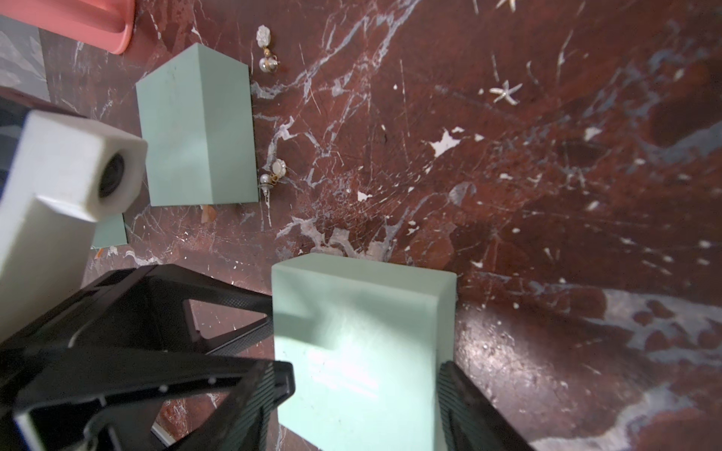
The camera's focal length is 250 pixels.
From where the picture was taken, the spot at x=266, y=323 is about 0.162 m away.
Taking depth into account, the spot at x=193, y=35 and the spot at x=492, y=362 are 0.305 m apart.
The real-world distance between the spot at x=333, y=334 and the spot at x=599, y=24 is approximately 0.153 m.
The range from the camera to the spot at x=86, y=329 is 0.097 m.
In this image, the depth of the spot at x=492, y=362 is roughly 0.120 m.
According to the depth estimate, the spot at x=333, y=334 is 0.121 m from the camera.
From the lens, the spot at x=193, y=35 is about 0.213 m away.
